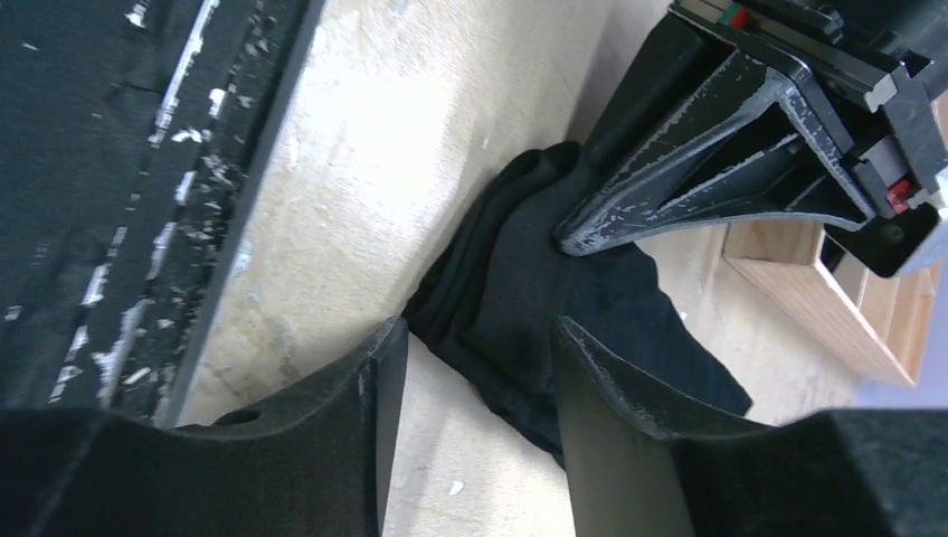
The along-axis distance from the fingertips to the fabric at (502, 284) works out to 1.7 centimeters.
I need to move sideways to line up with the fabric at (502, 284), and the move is 0.8 centimeters to the right.
